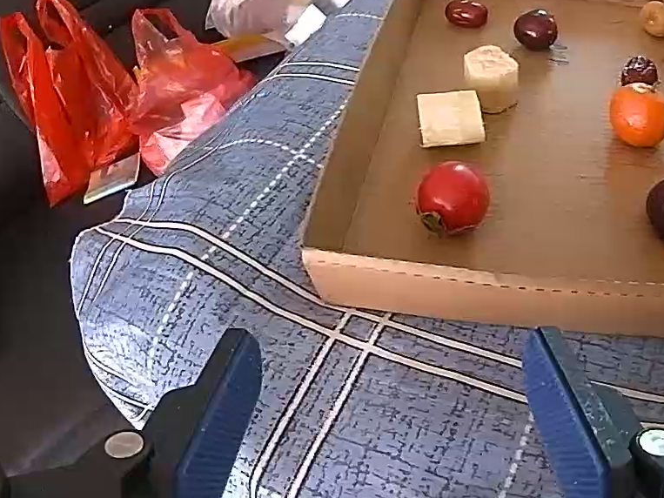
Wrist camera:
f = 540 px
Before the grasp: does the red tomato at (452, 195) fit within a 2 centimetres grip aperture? no
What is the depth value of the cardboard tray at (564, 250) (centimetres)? ~23.3 centimetres
